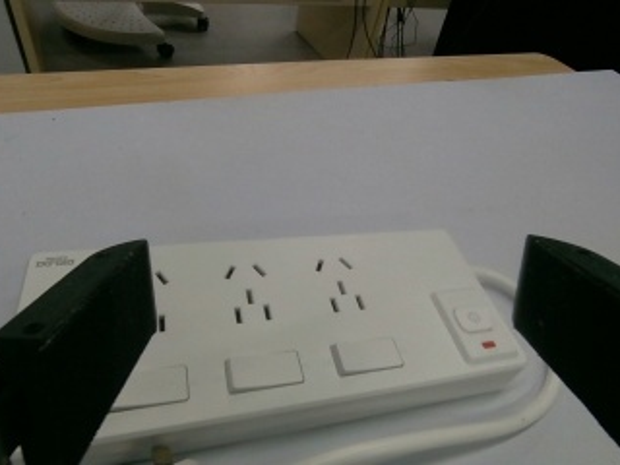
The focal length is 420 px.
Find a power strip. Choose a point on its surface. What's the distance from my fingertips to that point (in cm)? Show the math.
Where the fingertips would meet: pixel (326, 260), depth ≈ 11.4 cm
Power strip: pixel (334, 328), depth ≈ 18.4 cm
Forward = object depth − fingertip depth = 18.4 − 11.4 = 7.0 cm
Right of the fingertips ≈ 0.9 cm
Down from the fingertips ≈ 3.4 cm
Straight-line distance = √(forward² + right² + down²) = √(7.0² + 0.9² + 3.4²) = 7.8 cm
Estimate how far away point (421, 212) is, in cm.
29.0
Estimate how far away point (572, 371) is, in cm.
8.1
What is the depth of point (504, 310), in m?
0.235
